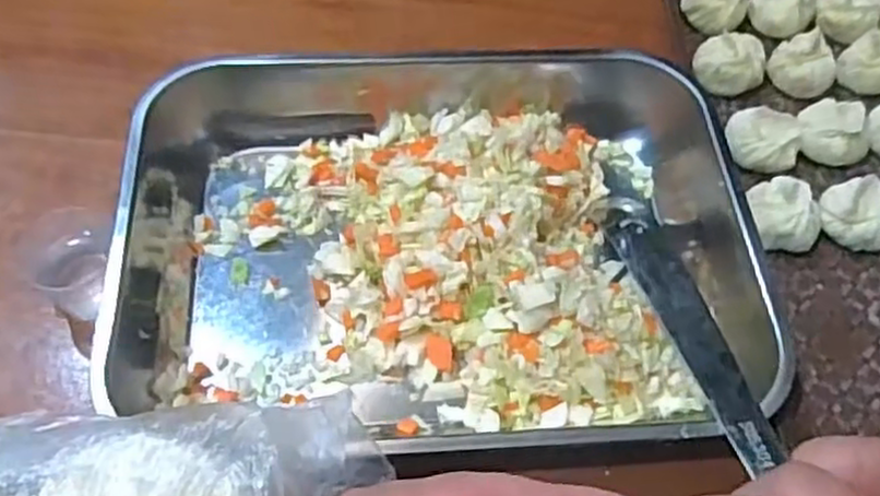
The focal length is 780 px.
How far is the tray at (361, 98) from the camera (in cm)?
33.8
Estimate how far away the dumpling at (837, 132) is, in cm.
37.7
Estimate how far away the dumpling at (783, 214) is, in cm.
34.9
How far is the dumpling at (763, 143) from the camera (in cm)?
37.3
